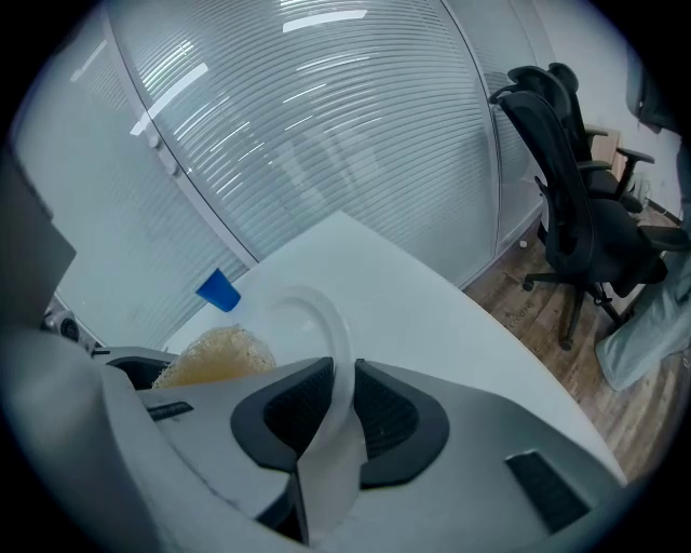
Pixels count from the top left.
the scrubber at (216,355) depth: 74 millimetres
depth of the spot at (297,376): 77 millimetres
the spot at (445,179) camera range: 500 millimetres
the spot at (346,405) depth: 96 millimetres
